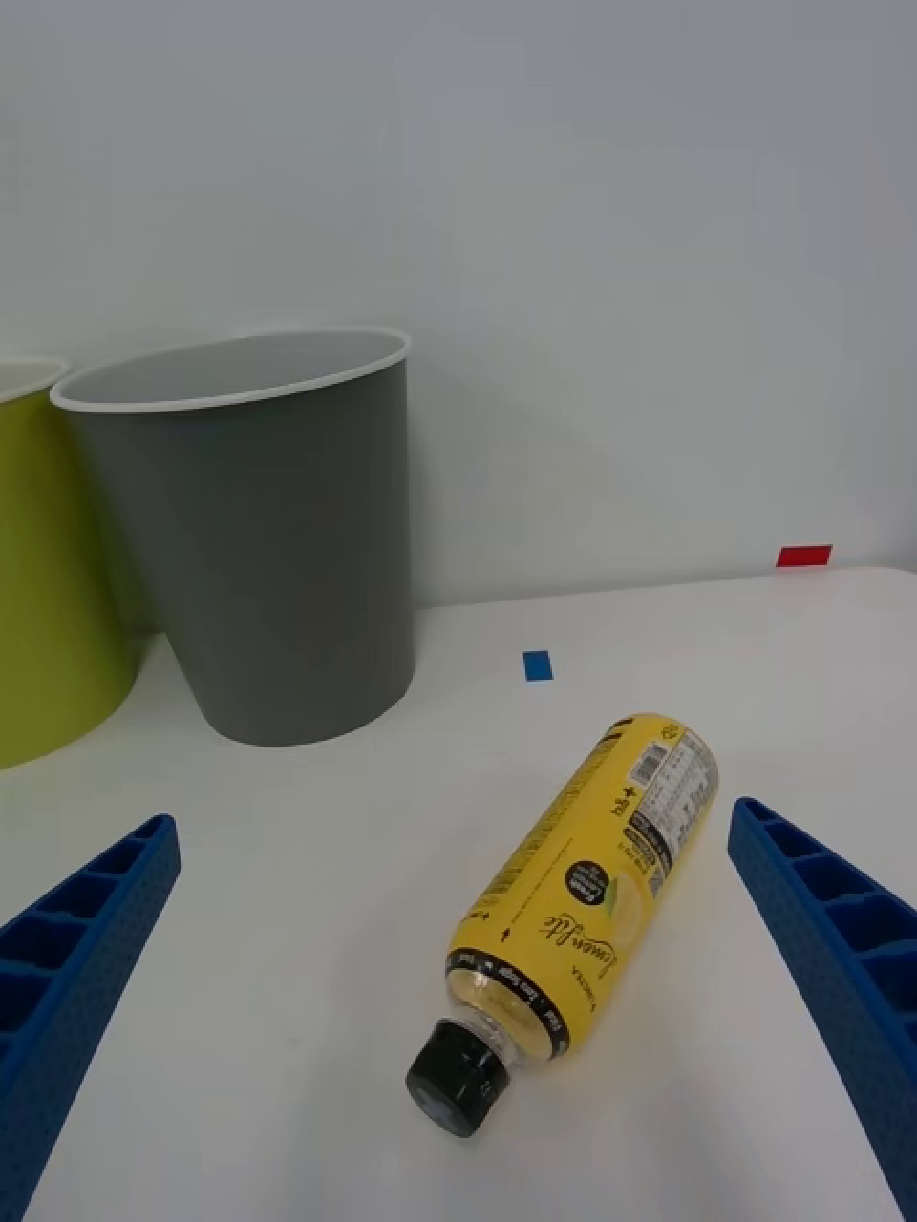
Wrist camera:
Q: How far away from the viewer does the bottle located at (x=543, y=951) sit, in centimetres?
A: Looks like 27.6 centimetres.
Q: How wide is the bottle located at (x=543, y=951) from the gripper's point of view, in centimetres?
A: Somewhere near 6.0 centimetres.
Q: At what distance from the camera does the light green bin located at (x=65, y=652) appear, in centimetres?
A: Approximately 48.8 centimetres.
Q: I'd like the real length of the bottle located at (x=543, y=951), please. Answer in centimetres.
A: Looks like 20.7 centimetres.
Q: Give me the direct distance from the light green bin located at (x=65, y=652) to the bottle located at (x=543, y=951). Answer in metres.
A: Just about 0.370 metres.
